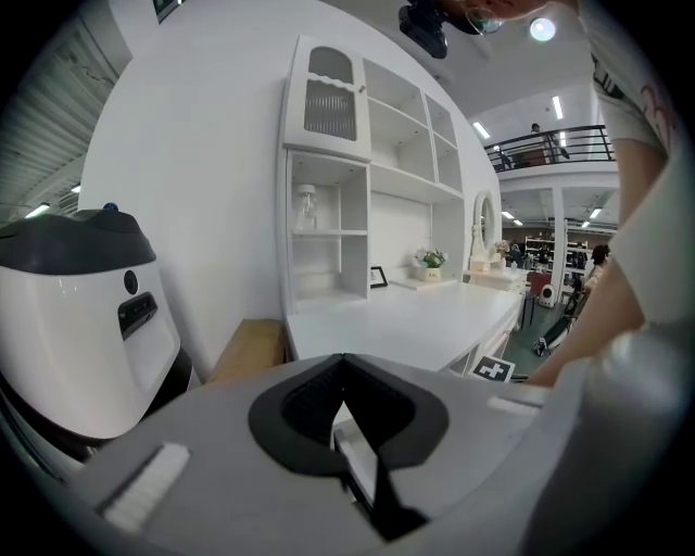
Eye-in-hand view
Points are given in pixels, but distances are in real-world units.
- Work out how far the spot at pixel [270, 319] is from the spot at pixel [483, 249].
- 76.6 inches
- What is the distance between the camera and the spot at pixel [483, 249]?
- 54.4 inches
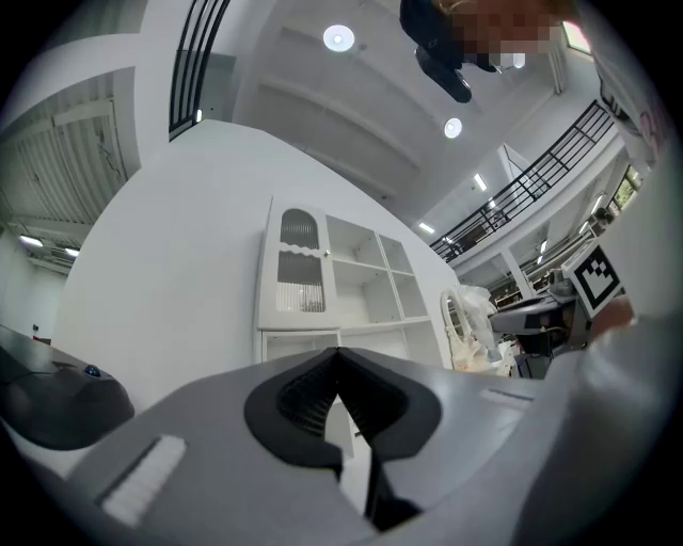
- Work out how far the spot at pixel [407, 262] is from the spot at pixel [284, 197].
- 41.8 inches
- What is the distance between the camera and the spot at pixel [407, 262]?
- 44.8 inches
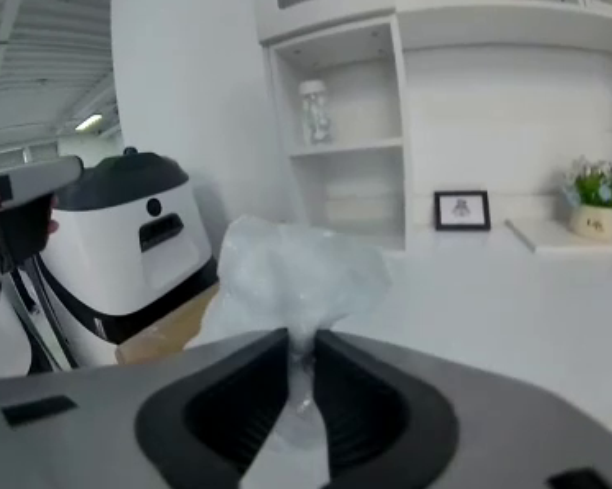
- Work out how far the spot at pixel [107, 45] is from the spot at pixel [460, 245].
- 135.9 inches
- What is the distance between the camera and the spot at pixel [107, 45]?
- 66.3 inches
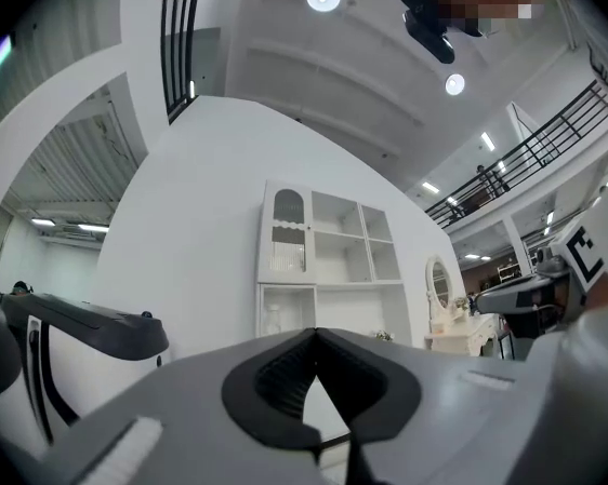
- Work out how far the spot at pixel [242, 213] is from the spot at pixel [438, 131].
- 237.6 inches
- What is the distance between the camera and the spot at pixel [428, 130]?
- 143.5 inches
